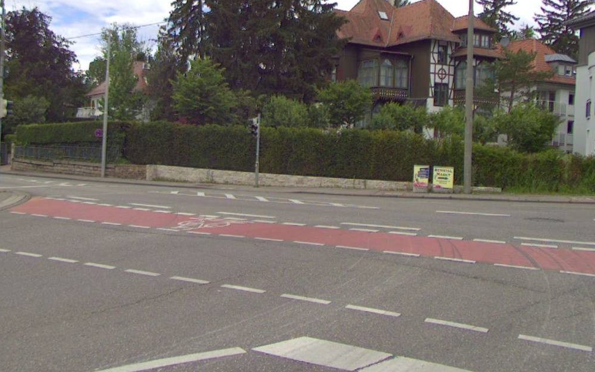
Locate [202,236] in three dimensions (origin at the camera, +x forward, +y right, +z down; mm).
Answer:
(9257, -1513, 772)

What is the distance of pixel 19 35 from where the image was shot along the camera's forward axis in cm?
7283

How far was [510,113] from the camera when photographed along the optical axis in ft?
122

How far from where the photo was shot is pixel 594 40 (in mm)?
41039

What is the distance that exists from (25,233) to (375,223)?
626 cm

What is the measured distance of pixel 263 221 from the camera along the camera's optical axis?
37.3 feet

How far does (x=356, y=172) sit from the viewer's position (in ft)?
93.3

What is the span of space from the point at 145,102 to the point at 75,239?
56258mm

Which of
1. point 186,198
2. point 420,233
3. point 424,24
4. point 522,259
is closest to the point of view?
point 522,259

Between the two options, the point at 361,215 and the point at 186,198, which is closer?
the point at 361,215

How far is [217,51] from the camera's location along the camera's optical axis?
132ft

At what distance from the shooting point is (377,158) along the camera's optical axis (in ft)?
91.5

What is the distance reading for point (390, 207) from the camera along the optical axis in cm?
1468

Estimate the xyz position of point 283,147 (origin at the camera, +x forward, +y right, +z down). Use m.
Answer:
(29.39, -0.78, -1.87)

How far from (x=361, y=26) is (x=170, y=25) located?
62.3 feet

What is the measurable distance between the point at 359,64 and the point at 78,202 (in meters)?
44.3

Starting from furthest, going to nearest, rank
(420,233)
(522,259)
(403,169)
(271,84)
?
1. (271,84)
2. (403,169)
3. (420,233)
4. (522,259)

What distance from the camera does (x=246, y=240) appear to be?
8.91 m

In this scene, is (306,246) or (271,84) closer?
(306,246)

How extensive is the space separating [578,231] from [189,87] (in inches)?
996

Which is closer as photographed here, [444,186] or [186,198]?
[186,198]

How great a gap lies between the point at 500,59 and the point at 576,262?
139 feet

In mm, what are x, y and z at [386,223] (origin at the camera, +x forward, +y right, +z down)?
(11516, 1617, 655)
